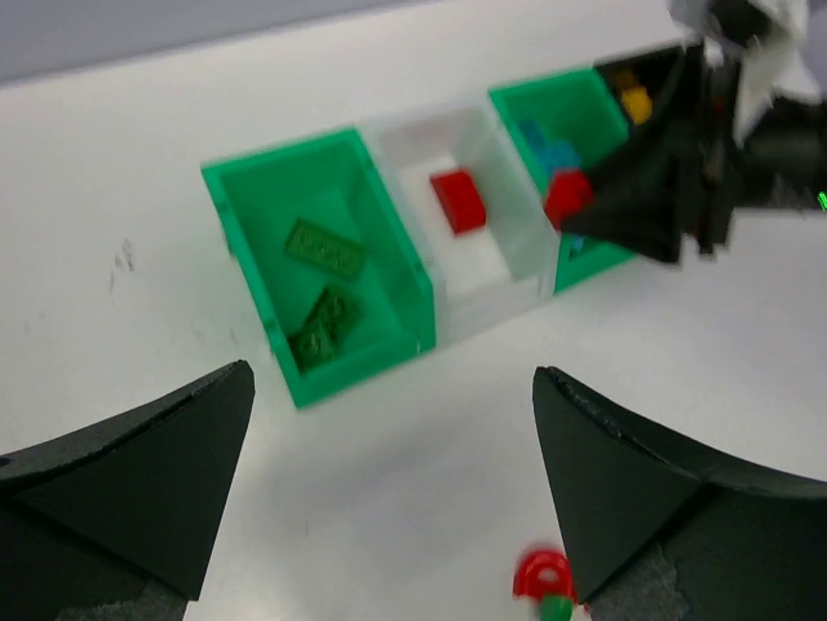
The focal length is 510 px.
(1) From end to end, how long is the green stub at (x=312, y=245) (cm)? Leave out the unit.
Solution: 6.6
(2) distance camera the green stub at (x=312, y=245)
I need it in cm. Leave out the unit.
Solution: 42.4
